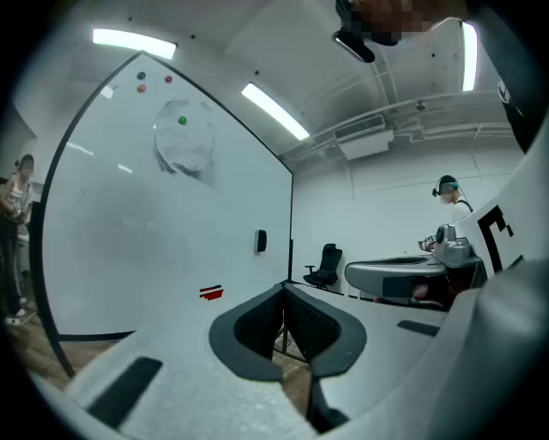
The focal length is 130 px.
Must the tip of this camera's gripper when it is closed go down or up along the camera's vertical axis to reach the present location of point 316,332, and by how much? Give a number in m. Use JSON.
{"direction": "down", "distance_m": 0.018}

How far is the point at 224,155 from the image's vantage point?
0.51m

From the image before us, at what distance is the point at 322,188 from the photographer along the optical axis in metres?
2.91

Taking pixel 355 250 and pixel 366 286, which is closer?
pixel 366 286

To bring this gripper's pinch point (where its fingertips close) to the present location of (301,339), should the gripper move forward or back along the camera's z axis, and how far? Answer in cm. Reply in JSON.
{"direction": "back", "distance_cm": 3.4}

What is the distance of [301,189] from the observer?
10.945ft

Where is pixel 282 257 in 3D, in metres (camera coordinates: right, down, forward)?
(0.033, 0.274, 0.919)

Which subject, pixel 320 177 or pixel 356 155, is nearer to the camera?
pixel 356 155

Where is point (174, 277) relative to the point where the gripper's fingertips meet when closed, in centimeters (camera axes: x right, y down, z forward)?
(-33.8, 13.0, 21.9)

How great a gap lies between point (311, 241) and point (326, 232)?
1.289 feet

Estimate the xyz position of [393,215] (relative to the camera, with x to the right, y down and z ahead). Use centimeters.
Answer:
(203.3, -7.9, 184.9)

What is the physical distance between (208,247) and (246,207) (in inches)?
10.43

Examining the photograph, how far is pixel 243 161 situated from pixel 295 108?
2146 mm

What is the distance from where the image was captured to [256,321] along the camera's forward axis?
0.07 m

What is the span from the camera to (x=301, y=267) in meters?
2.92

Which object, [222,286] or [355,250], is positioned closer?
[222,286]

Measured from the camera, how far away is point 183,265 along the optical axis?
359 millimetres

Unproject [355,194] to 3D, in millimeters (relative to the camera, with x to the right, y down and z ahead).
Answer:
(1568, -509, 2381)

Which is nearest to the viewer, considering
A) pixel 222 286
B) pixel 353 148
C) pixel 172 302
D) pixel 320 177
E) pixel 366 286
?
pixel 366 286

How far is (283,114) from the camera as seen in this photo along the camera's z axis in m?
1.54

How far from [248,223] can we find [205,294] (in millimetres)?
370

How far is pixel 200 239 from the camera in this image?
0.42 m

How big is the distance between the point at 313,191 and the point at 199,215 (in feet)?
9.72

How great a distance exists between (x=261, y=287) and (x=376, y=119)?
265.3 centimetres

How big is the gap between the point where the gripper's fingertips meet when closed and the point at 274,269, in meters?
0.76

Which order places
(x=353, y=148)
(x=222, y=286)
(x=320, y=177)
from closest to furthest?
(x=222, y=286) → (x=353, y=148) → (x=320, y=177)

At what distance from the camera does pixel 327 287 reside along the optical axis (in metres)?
2.42
